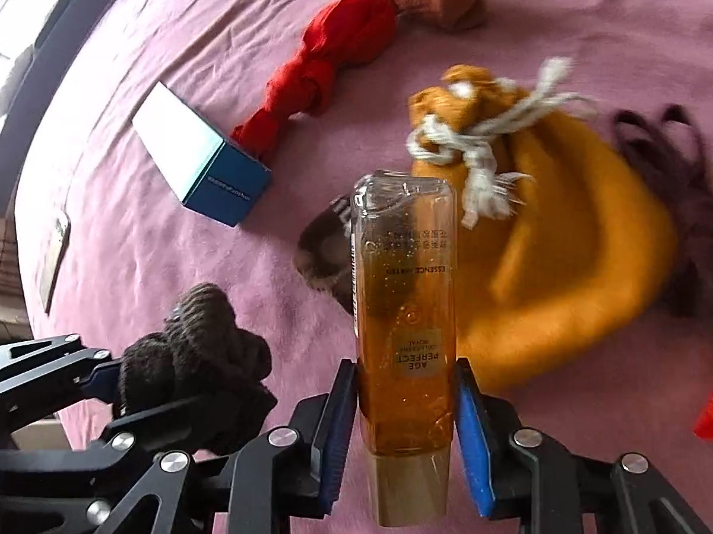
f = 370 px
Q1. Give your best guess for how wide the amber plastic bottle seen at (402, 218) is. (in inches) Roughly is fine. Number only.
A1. 1

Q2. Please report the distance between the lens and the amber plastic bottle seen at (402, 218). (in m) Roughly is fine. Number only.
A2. 0.10

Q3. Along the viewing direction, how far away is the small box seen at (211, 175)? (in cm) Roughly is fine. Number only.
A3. 18

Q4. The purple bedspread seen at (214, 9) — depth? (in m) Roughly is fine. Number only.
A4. 0.31

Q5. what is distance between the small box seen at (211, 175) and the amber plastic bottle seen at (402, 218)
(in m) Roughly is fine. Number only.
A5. 0.14

